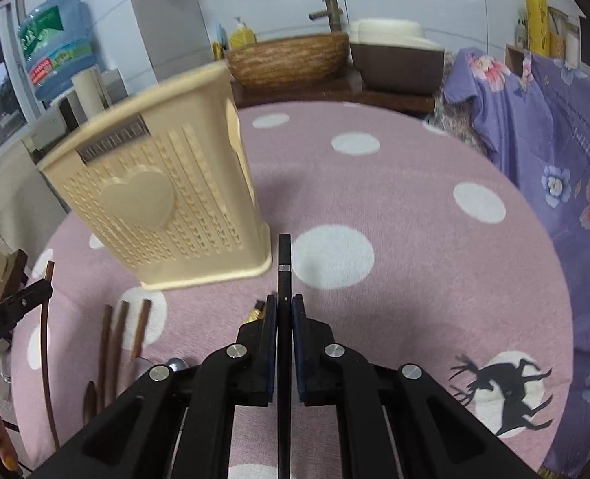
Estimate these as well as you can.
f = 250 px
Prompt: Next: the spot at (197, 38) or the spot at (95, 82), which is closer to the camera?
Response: the spot at (95, 82)

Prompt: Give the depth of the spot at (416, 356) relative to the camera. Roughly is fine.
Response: 14 centimeters

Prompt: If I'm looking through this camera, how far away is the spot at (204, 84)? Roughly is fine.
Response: 9 centimeters

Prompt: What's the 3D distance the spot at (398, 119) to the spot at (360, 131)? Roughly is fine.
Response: 9 centimeters

